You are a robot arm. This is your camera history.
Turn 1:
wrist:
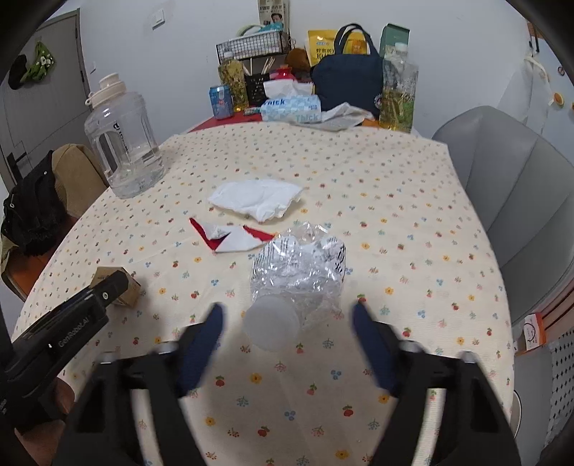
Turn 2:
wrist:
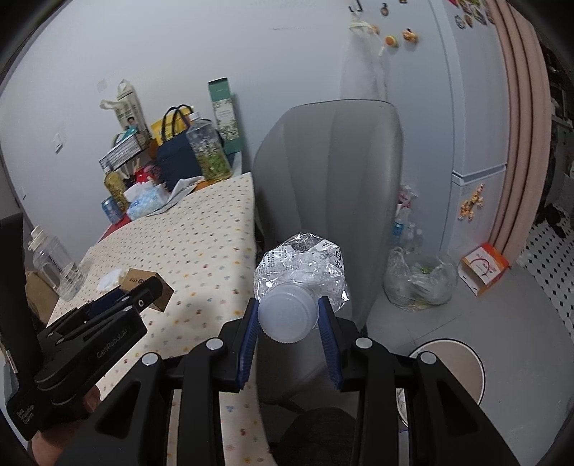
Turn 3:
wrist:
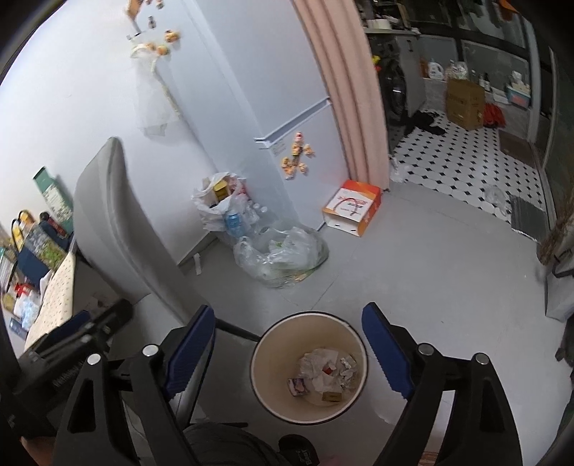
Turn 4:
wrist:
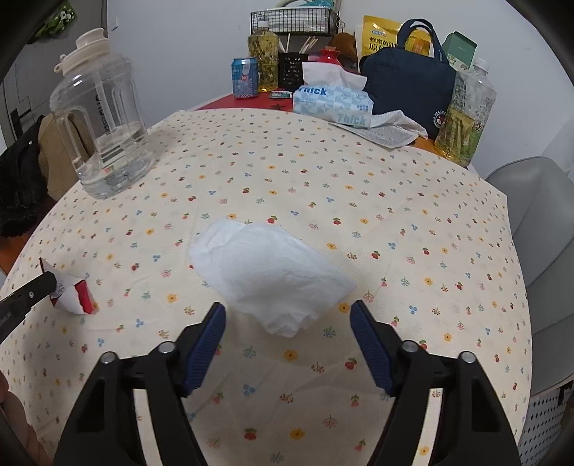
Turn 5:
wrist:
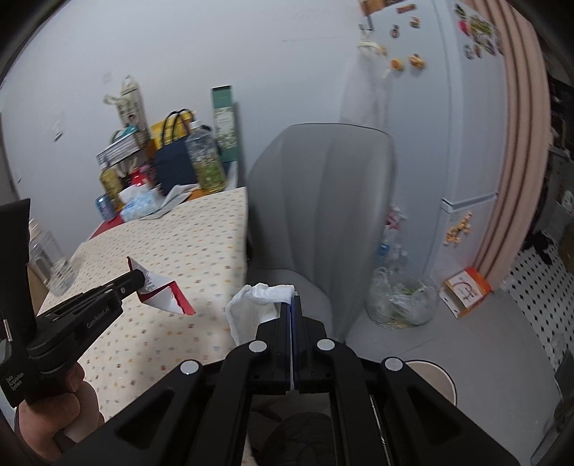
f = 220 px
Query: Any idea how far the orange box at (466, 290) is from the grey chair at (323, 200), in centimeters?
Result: 96.9 cm
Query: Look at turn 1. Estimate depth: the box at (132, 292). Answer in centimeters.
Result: 16.9 cm
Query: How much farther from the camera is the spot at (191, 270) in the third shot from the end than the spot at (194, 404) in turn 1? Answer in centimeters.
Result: 116.6 cm
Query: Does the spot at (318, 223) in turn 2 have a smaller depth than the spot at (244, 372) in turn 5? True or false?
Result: false
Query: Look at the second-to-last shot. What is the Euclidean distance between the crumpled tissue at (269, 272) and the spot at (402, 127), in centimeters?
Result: 43.2 cm
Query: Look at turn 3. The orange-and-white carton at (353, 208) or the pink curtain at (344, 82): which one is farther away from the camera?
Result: the orange-and-white carton
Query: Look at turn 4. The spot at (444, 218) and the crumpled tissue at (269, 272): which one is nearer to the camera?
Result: the crumpled tissue at (269, 272)
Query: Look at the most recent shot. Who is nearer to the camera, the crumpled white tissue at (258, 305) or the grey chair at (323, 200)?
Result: the crumpled white tissue
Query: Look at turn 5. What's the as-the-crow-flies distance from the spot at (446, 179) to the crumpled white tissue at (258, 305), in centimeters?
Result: 84.7 cm
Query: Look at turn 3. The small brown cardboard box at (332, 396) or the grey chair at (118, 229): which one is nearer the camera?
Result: the grey chair
